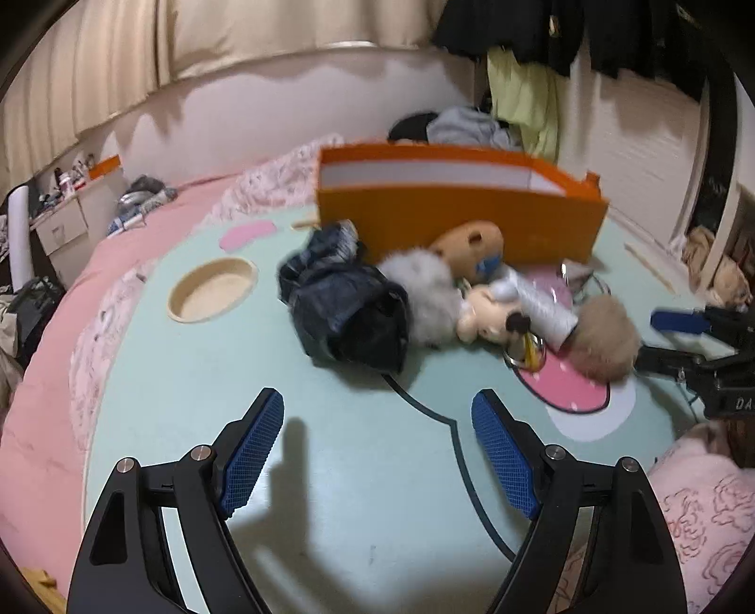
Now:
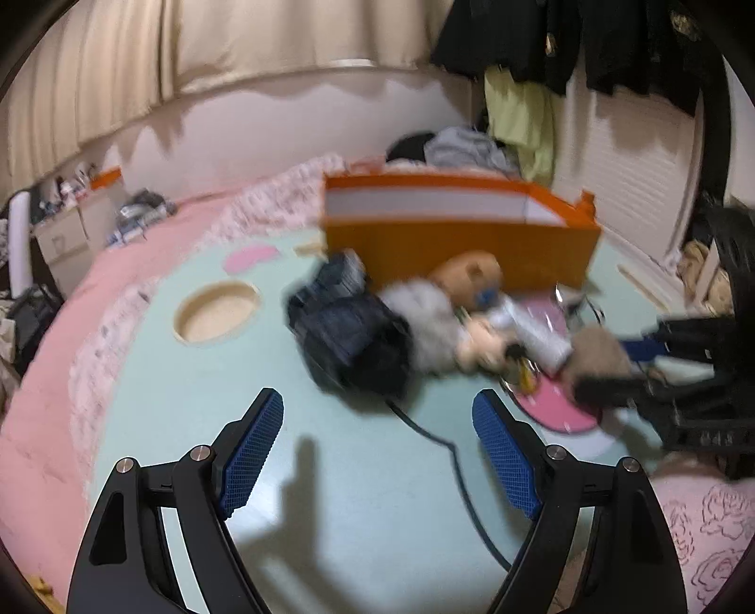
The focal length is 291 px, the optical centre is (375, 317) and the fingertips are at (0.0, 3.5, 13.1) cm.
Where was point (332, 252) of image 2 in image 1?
[326, 221]
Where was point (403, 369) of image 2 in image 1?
[401, 342]
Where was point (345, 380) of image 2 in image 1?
[339, 353]
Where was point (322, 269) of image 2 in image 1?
[315, 236]
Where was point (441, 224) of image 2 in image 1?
[440, 191]
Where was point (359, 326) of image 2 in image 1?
[355, 296]
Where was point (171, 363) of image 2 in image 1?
[166, 342]
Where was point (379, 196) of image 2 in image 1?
[376, 167]
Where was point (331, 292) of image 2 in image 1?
[326, 263]
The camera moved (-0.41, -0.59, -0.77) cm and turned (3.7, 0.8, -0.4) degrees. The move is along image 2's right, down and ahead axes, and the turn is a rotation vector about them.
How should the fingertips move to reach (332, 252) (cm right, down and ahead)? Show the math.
In image 1: (326, 221)
Lens distortion: too large to triangulate
Depth by eye: about 17.5 cm
Right of the camera = (x - centre x) * depth / focal length = (332 - 375) * 17.5 / 291 = -2.6 cm
Down from the camera = (y - centre y) * depth / focal length = (252 - 317) * 17.5 / 291 = -3.9 cm
From the fingertips = (right, down, depth) - fingertips = (-2.6, -3.9, 17.5) - (0.0, 3.5, 13.1) = (-2.6, -7.4, 4.4) cm
Between the fingers? no
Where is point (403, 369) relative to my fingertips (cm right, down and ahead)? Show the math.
In image 1: (401, 342)
Lens distortion: small
Without the rotation = (401, 342) rotated by (-3.7, -0.8, 0.4) degrees = (397, 361)
Shift in y = 361 - 369 = -8 px, too small to triangulate
Depth by eye: about 12.9 cm
Right of the camera = (x - centre x) * depth / focal length = (403 - 375) * 12.9 / 291 = 1.2 cm
Down from the camera = (y - centre y) * depth / focal length = (369 - 317) * 12.9 / 291 = 2.3 cm
From the fingertips = (right, down, depth) - fingertips = (1.2, 2.3, 12.9) - (0.0, 3.5, 13.1) = (1.2, -1.2, -0.2) cm
Between the fingers? maybe
